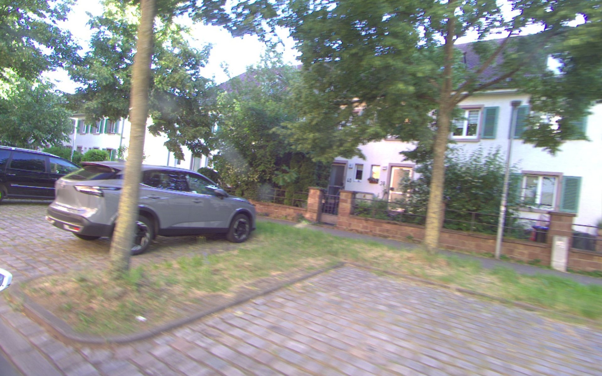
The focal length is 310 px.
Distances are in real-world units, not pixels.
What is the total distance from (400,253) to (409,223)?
344cm

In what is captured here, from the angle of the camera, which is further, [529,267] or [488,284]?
[529,267]

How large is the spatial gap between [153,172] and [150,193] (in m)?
0.46

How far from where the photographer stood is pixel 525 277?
7091 millimetres

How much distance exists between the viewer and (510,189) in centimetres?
1035

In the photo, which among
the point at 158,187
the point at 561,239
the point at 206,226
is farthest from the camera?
the point at 561,239

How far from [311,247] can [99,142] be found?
3136 centimetres

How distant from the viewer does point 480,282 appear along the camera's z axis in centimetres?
605

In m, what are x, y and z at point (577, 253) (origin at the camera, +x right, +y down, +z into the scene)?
(7.71, 1.53, 8.67)

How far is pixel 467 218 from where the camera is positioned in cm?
1093

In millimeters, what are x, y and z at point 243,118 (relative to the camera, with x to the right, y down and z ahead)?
(-2541, -3221, 13317)

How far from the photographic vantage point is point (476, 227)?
34.4ft

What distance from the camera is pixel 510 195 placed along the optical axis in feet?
33.8

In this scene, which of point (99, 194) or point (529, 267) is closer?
point (99, 194)

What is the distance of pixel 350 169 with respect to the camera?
54.5ft

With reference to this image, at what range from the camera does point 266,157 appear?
14.1 meters

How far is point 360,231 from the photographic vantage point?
1197 centimetres

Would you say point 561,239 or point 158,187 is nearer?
point 158,187

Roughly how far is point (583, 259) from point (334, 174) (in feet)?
36.3

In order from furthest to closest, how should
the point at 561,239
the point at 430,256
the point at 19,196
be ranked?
the point at 19,196 → the point at 561,239 → the point at 430,256

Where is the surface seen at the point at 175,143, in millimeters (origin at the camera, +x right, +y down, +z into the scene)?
(-5539, -2232, 13486)

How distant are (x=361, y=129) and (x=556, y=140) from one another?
4585 mm

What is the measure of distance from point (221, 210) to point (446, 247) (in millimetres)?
7559
